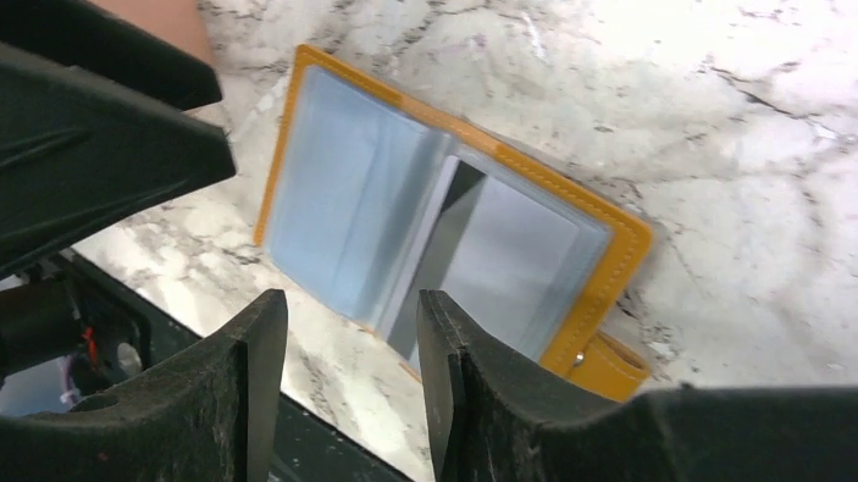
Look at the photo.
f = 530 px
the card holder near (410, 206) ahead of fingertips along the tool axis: 56 mm
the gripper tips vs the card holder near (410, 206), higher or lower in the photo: Lower
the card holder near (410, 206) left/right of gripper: Right
